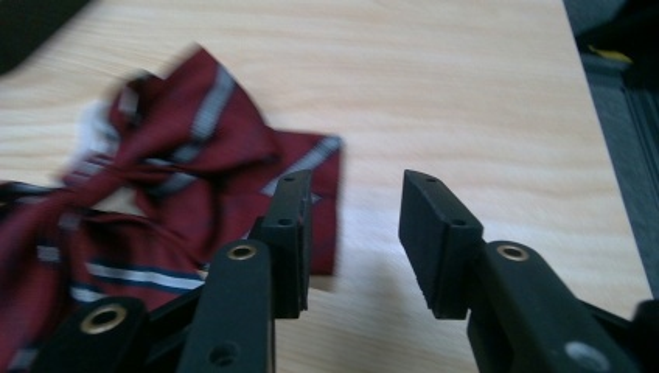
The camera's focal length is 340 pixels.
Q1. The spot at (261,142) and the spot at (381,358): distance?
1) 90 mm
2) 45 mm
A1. 1) 90 mm

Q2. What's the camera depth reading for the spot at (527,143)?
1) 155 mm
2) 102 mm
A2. 1) 155 mm

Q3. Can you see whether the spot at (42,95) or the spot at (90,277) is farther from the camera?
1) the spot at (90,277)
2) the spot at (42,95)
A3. 2) the spot at (42,95)

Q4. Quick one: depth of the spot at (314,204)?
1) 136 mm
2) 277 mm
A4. 1) 136 mm

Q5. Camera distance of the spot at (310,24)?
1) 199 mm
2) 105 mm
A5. 1) 199 mm

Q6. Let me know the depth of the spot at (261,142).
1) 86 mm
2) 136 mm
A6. 2) 136 mm

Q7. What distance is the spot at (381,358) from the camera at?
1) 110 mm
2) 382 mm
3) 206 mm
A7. 1) 110 mm

